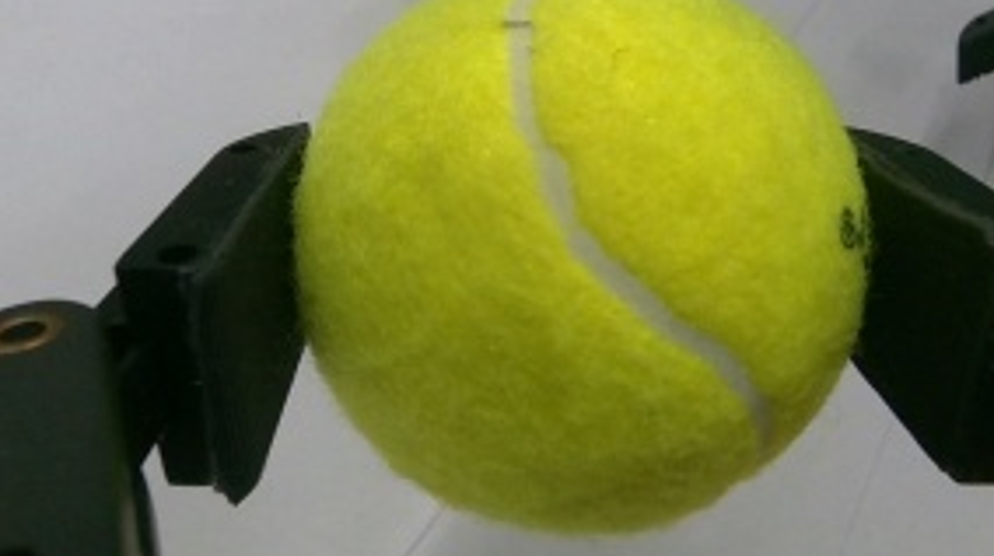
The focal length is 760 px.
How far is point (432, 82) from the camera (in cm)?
7.8
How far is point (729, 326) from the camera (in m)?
0.075
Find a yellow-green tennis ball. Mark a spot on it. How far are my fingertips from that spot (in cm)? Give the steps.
Where the fingertips would meet: pixel (551, 212), depth ≈ 10.8 cm
Yellow-green tennis ball: pixel (582, 215), depth ≈ 7.3 cm
Forward = object depth - fingertip depth = 7.3 - 10.8 = -3.5 cm
Right of the fingertips ≈ 0.2 cm
Down from the fingertips ≈ 0.2 cm
Distance = √(forward² + right² + down²) = √((-3.5)² + 0.2² + 0.2²) = 3.5 cm
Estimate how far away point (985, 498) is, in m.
0.219
